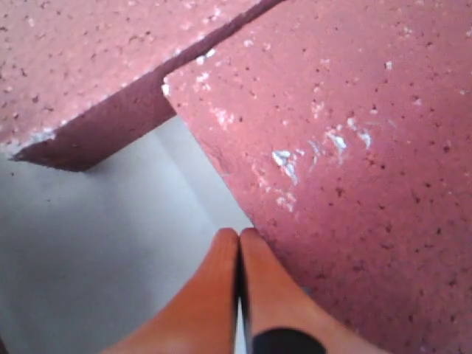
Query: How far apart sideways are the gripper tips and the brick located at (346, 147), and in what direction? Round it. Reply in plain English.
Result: To line the gripper up with the brick located at (346, 147), it needs to move 3cm right.
